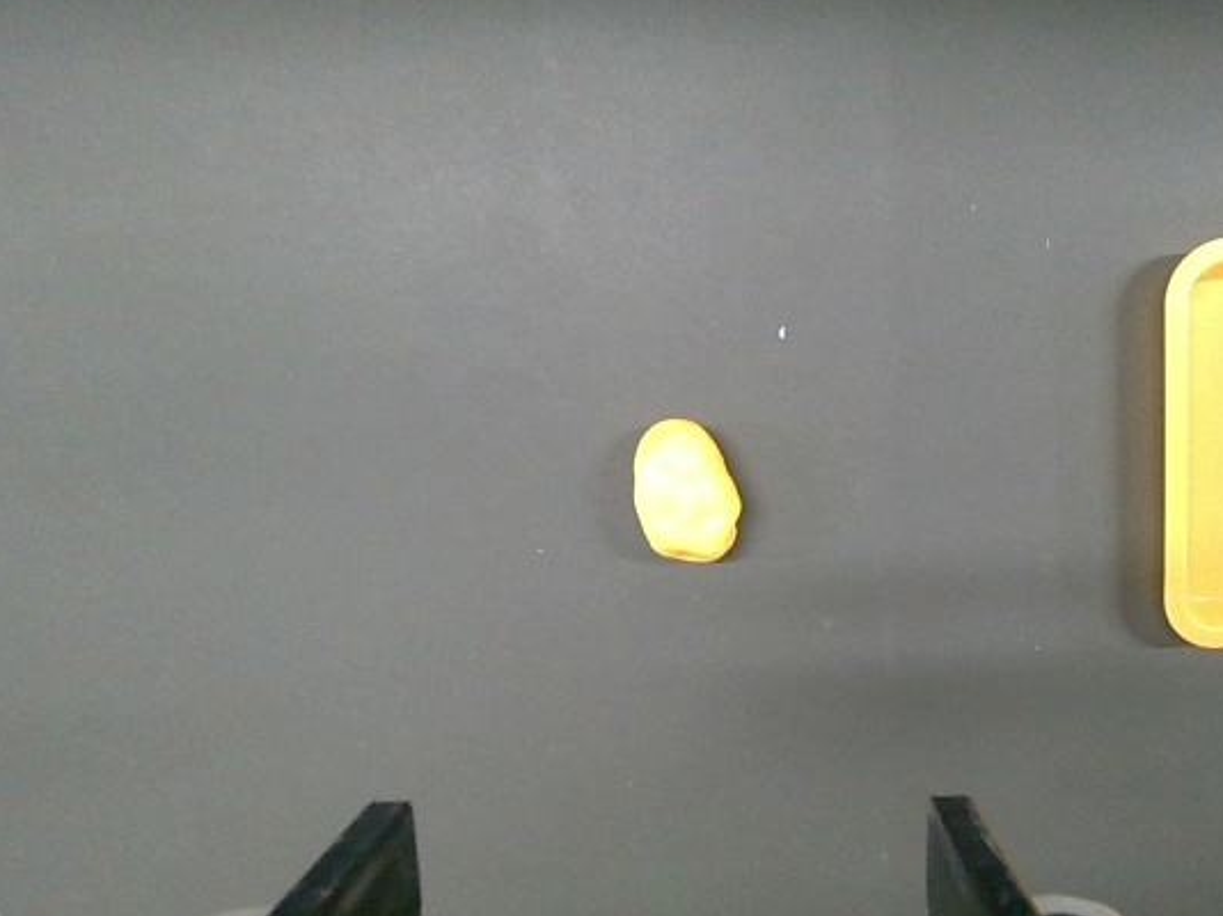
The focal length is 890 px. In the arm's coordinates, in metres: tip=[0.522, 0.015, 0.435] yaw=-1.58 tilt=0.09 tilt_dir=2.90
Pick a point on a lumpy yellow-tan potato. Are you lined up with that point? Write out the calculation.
Lumpy yellow-tan potato: pixel (685, 495)
Going straight down, the gripper lands at: (727, 509)
Offset right in the picture: about -0.026 m
Offset up in the picture: about 0.011 m
Picture right, in the arm's axes = (cos(yaw), sin(yaw)) = (cos(-1.58), sin(-1.58)) = (-0.009, -1.000)
Picture up, in the arm's axes = (-sin(yaw), cos(yaw)) = (1.000, -0.009)
Move = offset right * picture right + offset up * picture up = -0.026 * (-0.009, -1.000) + 0.011 * (1.000, -0.009) = (0.011, 0.026) m
Goal = tip + move = (0.522, 0.015) + (0.011, 0.026) = (0.533, 0.041) m
Length of the move = sqrt(0.011^2 + 0.026^2) = 0.028 m
Lined up (within 0.02 m)? 0.028 >= 0.02, so no
